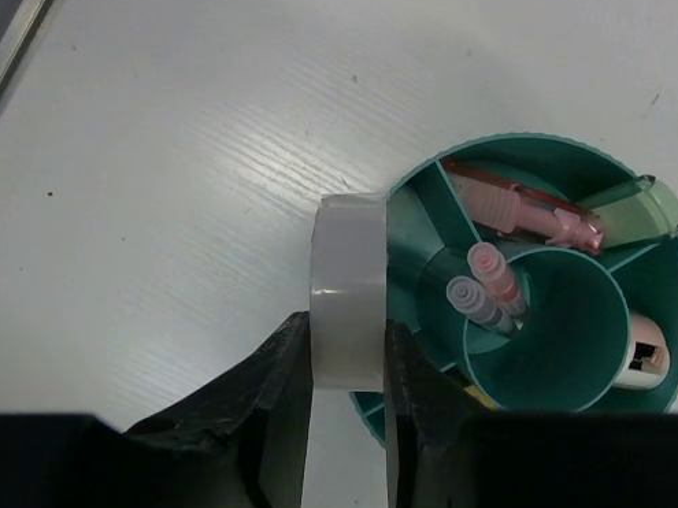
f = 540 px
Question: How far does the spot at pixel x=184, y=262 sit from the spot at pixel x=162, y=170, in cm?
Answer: 5.0

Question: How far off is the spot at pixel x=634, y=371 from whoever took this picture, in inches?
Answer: 8.4

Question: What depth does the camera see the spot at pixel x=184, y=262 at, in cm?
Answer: 29.7

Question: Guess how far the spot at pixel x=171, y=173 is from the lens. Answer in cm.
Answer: 29.5

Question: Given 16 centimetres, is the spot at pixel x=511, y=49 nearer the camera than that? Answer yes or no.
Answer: No.

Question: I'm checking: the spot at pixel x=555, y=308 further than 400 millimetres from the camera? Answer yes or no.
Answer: No.

